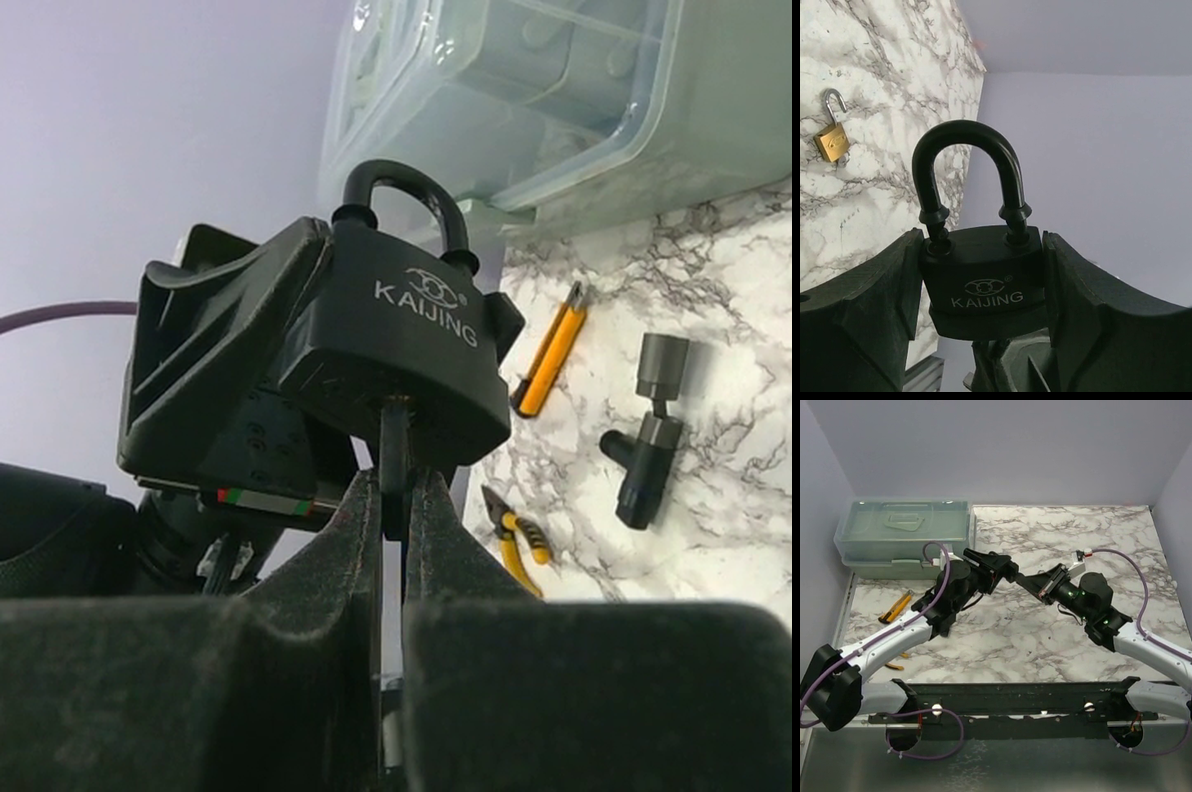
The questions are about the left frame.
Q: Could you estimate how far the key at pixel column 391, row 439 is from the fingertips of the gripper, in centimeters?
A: 1.1 centimeters
